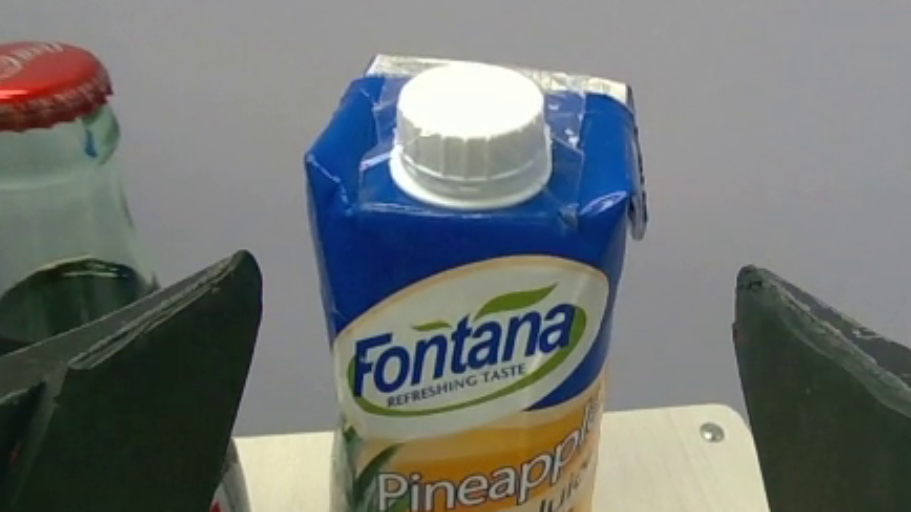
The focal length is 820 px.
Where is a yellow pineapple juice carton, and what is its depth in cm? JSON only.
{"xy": [477, 204], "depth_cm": 15.5}
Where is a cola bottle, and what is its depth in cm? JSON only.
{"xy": [24, 105], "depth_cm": 13.8}
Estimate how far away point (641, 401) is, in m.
0.552
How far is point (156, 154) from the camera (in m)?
0.477
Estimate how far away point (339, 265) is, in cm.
16.2
